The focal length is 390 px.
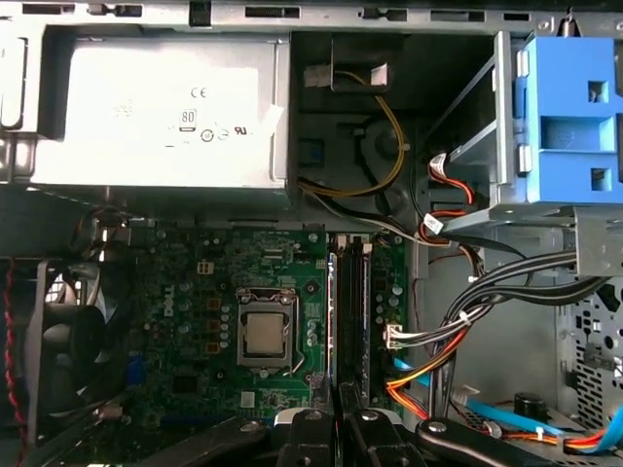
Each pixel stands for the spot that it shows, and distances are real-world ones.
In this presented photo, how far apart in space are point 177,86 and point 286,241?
0.543 ft

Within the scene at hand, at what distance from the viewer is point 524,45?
0.632 feet

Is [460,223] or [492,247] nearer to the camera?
[460,223]

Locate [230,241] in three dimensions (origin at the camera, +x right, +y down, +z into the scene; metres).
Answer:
(-0.069, 0.003, 0.334)

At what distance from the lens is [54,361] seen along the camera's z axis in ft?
0.685

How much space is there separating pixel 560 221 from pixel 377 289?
0.459 feet

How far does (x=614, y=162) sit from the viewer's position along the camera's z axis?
0.588ft

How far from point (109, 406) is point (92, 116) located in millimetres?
224

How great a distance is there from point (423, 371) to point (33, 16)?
31.4cm

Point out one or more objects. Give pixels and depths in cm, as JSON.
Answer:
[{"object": "processor socket", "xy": [265, 336], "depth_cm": 32.1}, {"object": "black fan", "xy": [53, 349], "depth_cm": 21.1}]

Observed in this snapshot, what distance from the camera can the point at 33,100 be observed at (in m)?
0.187

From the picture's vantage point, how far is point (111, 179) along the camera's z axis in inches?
7.64

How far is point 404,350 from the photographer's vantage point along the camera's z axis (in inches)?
12.06

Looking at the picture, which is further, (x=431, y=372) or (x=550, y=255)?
(x=431, y=372)

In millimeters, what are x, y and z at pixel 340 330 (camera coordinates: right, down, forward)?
(25, 76, 321)

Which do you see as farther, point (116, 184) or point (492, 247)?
point (492, 247)

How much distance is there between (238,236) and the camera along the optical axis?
1.096ft

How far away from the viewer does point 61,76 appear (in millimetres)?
197
